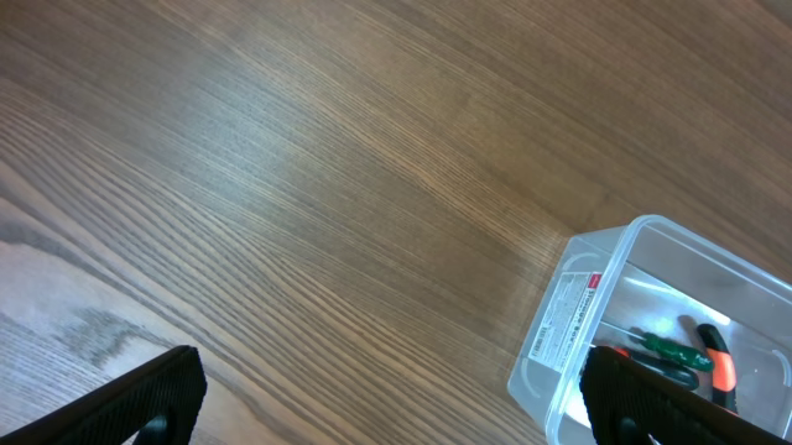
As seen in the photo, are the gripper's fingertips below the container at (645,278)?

Yes.

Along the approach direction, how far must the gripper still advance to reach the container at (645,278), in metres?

0.253 m.

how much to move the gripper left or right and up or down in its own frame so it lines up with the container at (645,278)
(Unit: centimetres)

Right: 24.1 cm, down: 14.6 cm.

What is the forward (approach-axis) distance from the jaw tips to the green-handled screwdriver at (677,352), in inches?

8.3 in.

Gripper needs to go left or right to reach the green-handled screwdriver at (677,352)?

Right.

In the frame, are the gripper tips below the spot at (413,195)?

Yes.

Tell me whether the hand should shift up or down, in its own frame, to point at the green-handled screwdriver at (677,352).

Down.

